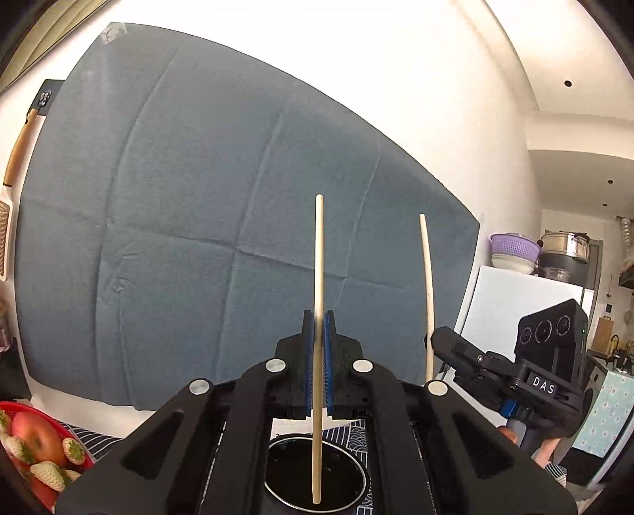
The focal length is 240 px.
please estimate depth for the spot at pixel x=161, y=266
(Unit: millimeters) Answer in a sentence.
The camera is separated from the spot at pixel x=161, y=266 by 280 mm.
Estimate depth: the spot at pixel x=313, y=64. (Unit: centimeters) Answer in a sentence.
The spot at pixel x=313, y=64 sits 33.9 cm from the camera.
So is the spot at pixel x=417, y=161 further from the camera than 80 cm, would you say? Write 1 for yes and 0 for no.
0
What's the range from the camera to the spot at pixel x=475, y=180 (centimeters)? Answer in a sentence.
Measured from the camera, the spot at pixel x=475, y=180 is 69.2 cm away.
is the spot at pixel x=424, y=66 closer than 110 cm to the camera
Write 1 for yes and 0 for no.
1
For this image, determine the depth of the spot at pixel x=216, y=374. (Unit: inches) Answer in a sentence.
The spot at pixel x=216, y=374 appears at a camera distance of 13.5 in.
